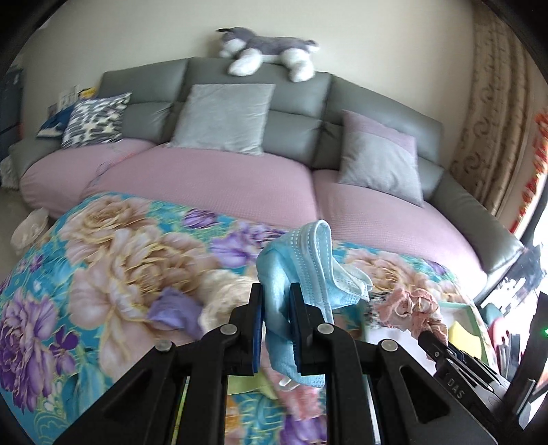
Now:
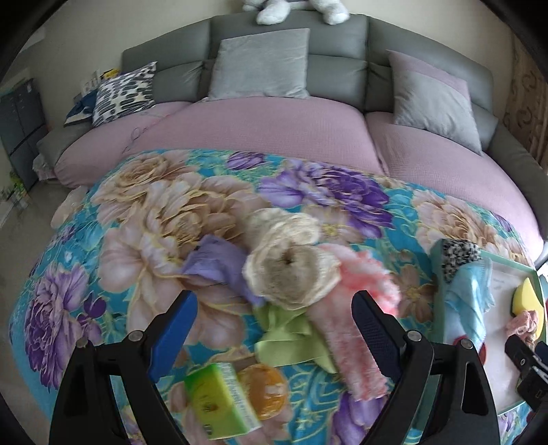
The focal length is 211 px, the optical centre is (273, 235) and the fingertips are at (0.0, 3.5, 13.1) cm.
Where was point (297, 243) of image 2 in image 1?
[241, 301]
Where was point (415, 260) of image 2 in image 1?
[343, 310]
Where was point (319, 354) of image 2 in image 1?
[261, 384]
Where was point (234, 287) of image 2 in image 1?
[191, 332]
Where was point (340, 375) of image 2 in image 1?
[281, 401]
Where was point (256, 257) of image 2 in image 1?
[209, 310]
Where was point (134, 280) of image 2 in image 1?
[103, 320]
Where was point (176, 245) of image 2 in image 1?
[140, 293]
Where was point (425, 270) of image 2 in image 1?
[352, 318]
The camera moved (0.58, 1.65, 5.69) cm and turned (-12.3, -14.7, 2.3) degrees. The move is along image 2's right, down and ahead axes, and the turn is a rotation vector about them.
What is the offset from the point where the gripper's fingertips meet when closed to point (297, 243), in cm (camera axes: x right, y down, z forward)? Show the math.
In image 1: (241, 301)
Lens distortion: too large to triangulate
Depth ≈ 18.8 cm
Right of the camera = (x - centre x) * depth / focal length = (297 - 273) * 18.8 / 211 = 2.1 cm
Down from the camera = (y - centre y) * depth / focal length = (243 - 235) * 18.8 / 211 = 0.7 cm
Offset = (right, down, depth) - fingertips = (2.1, 0.7, 18.8) - (0.0, 3.5, 13.1) = (2.1, -2.8, 5.7) cm
Between the fingers? no
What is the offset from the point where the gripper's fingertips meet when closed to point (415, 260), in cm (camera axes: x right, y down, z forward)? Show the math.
In image 1: (343, 310)
Lens distortion: too large to triangulate
Depth ≈ 22.6 cm
Right of the camera ≈ 18.5 cm
Down from the camera ≈ 3.2 cm
Offset = (right, down, depth) - fingertips = (18.5, 3.2, 22.6) - (0.0, 3.5, 13.1) = (18.5, -0.3, 9.5) cm
Between the fingers? no
